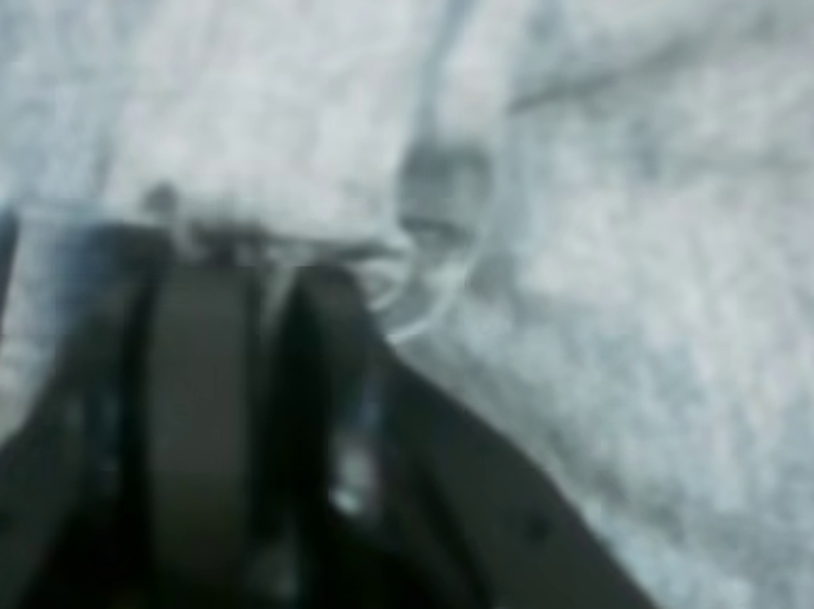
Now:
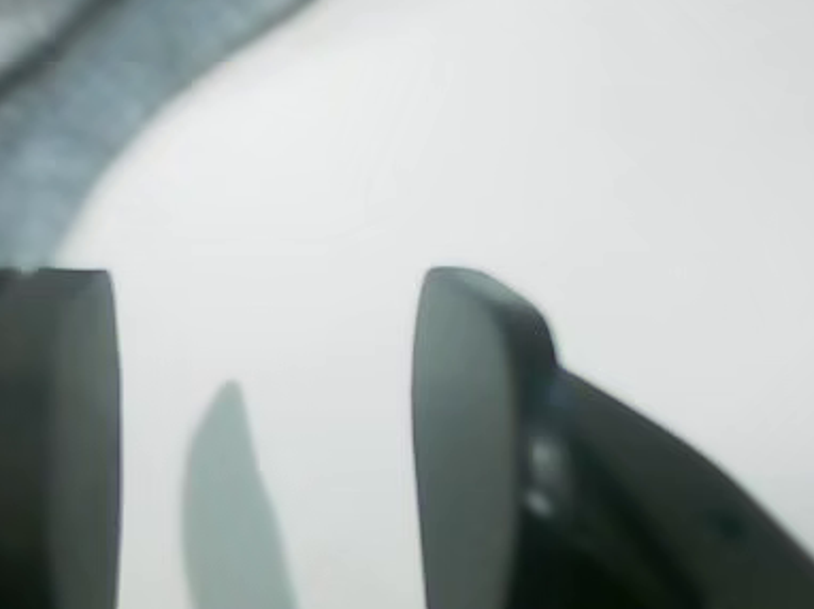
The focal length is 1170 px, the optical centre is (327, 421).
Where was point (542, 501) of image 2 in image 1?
on the gripper
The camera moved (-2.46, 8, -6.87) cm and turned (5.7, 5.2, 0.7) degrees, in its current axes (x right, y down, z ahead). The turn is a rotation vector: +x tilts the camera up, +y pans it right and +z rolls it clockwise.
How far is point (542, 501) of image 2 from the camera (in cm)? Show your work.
Same point in image 1: it moves with the camera, so can't triangulate
Depth by eye ≈ 8.4 cm
